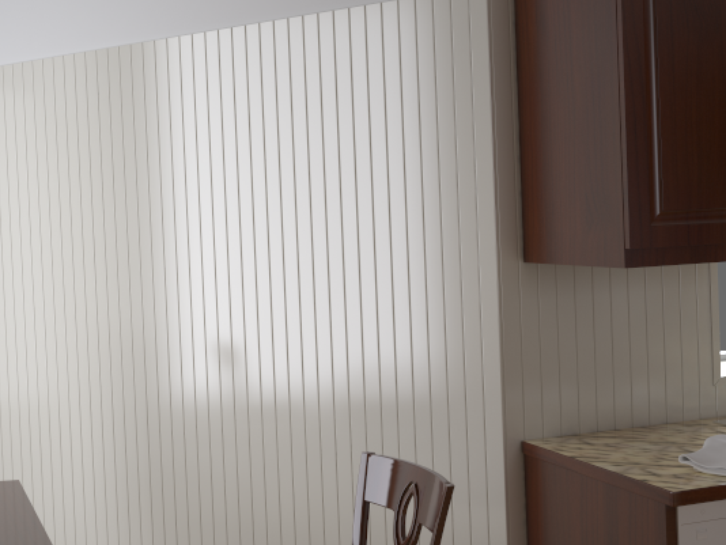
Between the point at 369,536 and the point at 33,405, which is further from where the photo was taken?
the point at 33,405

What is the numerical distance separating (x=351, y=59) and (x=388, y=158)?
0.29 metres

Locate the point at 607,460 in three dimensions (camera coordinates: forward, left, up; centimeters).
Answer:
(276, -55, -43)

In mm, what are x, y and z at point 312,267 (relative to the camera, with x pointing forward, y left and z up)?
(3313, 141, 16)

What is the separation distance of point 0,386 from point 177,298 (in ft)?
3.08

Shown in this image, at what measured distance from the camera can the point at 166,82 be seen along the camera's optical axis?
3.59 m

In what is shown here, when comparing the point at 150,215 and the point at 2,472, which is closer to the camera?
the point at 150,215

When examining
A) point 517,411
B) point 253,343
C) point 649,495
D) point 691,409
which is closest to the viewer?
point 649,495

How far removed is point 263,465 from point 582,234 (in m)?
1.25

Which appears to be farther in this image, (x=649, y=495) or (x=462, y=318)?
(x=462, y=318)

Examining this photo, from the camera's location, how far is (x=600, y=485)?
8.86 ft

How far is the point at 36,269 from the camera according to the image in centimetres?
401

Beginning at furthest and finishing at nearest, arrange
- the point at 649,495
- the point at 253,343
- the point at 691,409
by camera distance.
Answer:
the point at 253,343
the point at 691,409
the point at 649,495

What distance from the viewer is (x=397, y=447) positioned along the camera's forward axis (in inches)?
125

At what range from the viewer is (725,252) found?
2693 mm

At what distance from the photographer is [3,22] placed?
4.05 meters

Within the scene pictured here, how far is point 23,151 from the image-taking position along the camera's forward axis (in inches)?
158

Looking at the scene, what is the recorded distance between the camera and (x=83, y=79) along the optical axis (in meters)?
3.81

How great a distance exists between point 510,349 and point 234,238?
93cm

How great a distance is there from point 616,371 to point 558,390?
176mm

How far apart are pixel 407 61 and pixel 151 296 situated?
1157mm

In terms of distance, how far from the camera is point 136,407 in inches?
148

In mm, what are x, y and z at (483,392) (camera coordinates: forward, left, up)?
(3022, -300, -298)
